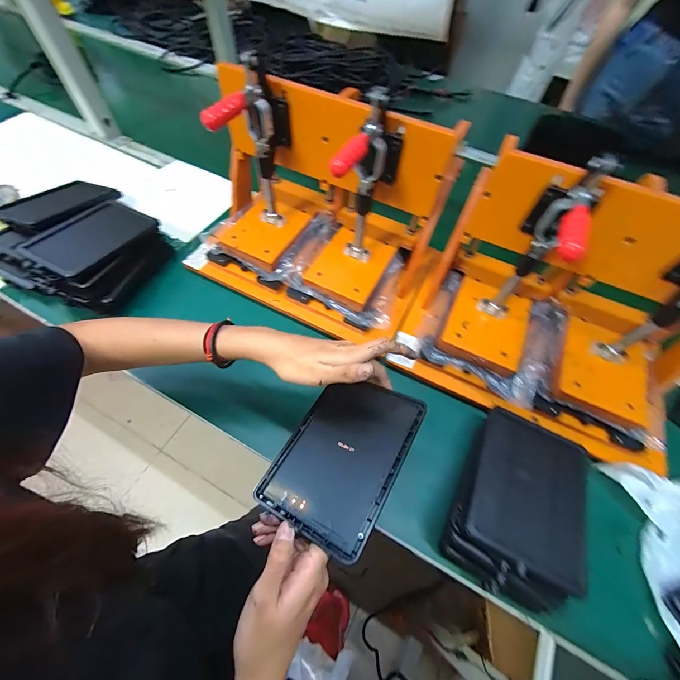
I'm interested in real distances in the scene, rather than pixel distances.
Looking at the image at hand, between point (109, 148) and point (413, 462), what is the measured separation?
975mm

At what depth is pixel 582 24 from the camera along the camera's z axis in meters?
1.490

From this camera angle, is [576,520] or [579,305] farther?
[579,305]

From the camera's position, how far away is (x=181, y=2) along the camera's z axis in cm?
117.8

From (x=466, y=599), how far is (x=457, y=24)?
223.9 centimetres

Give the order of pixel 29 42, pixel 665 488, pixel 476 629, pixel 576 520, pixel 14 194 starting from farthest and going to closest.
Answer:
1. pixel 29 42
2. pixel 476 629
3. pixel 14 194
4. pixel 665 488
5. pixel 576 520

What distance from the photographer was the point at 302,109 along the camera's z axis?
0.399 meters

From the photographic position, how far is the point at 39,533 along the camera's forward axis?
192 millimetres

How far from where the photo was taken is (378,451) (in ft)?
1.011

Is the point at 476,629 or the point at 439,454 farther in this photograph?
the point at 476,629

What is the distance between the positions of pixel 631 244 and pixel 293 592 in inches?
18.95

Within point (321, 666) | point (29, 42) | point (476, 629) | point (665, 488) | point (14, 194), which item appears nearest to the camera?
point (665, 488)

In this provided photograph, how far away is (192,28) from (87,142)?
0.712 metres

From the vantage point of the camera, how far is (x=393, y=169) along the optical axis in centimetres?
39.7

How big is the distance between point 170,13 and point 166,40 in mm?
150

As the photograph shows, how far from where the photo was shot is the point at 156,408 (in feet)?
3.879

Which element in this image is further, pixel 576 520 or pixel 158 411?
pixel 158 411

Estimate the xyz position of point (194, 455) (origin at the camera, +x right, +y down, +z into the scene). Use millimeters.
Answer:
(-513, 407, 1096)

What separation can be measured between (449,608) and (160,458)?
101.2 centimetres

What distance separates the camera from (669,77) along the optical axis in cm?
83.4

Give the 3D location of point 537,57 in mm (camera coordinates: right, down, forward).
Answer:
(1052, -1500, 1657)

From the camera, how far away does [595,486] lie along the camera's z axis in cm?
41.3

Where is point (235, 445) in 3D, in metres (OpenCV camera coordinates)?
(-0.372, 0.374, 1.109)
